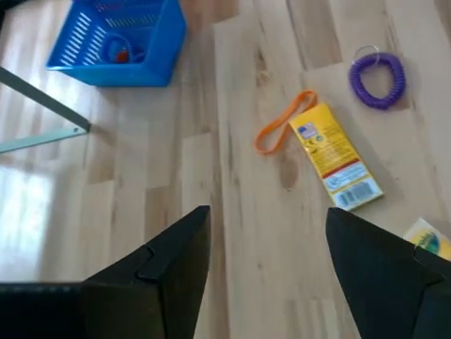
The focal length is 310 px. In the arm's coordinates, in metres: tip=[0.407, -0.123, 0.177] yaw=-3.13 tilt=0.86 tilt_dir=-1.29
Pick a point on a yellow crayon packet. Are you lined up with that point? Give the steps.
Yellow crayon packet: pixel (422, 234)
Where the gripper would land if lowered vertically: (310, 280)
Error right in the image ≈ 0.083 m
Error up in the image ≈ 0.025 m
Image right, in the arm's axes = (cos(yaw), sin(yaw)) = (cos(-3.13), sin(-3.13)) = (-1.000, -0.012)
Image up, in the arm's axes = (-sin(yaw), cos(yaw)) = (0.012, -1.000)
Move = error right * image right + error up * image up = 0.083 * (-1.000, -0.012) + 0.025 * (0.012, -1.000) = (-0.083, -0.026) m
Goal = tip + move = (0.407, -0.123) + (-0.083, -0.026) = (0.324, -0.149) m
Distance to move = sqrt((-0.083)^2 + (-0.026)^2) = 0.087 m
Lined up (within 0.02 m)? 0.087 >= 0.02, so no
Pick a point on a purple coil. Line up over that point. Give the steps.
Purple coil: pixel (381, 57)
Where the gripper would land if lowered vertically: (310, 280)
Error right in the image ≈ 0.085 m
Error up in the image ≈ 0.185 m
Image right, in the arm's axes = (cos(yaw), sin(yaw)) = (cos(-3.13), sin(-3.13)) = (-1.000, -0.012)
Image up, in the arm's axes = (-sin(yaw), cos(yaw)) = (0.012, -1.000)
Move = error right * image right + error up * image up = 0.085 * (-1.000, -0.012) + 0.185 * (0.012, -1.000) = (-0.083, -0.186) m
Goal = tip + move = (0.407, -0.123) + (-0.083, -0.186) = (0.324, -0.309) m
Distance to move = sqrt((-0.083)^2 + (-0.186)^2) = 0.204 m
Already lined up (within 0.02 m)? 0.204 >= 0.02, so no
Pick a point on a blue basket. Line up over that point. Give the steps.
Blue basket: pixel (145, 23)
Where the gripper would land if lowered vertically: (310, 280)
Error right in the image ≈ -0.177 m
Error up in the image ≈ 0.321 m
Image right, in the arm's axes = (cos(yaw), sin(yaw)) = (cos(-3.13), sin(-3.13)) = (-1.000, -0.012)
Image up, in the arm's axes = (-sin(yaw), cos(yaw)) = (0.012, -1.000)
Move = error right * image right + error up * image up = -0.177 * (-1.000, -0.012) + 0.321 * (0.012, -1.000) = (0.181, -0.319) m
Goal = tip + move = (0.407, -0.123) + (0.181, -0.319) = (0.588, -0.442) m
Distance to move = sqrt(0.181^2 + (-0.319)^2) = 0.367 m
Already lined up (within 0.02 m)? 0.367 >= 0.02, so no
